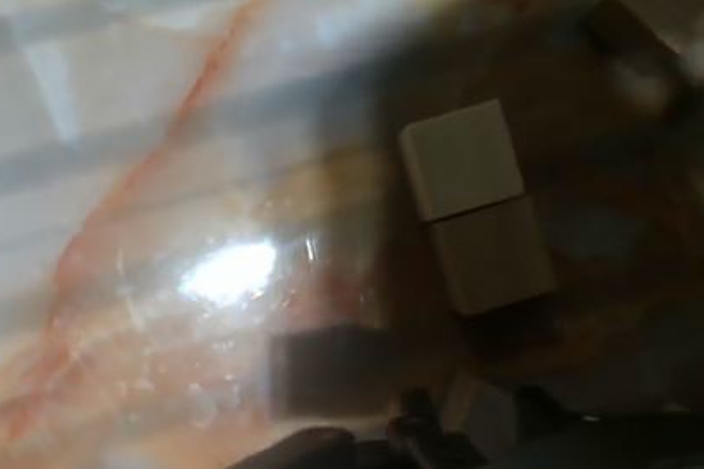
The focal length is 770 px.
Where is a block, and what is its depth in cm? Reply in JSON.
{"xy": [457, 146], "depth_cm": 23.4}
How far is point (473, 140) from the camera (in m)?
0.234
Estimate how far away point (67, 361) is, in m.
0.258
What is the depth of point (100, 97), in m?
0.260
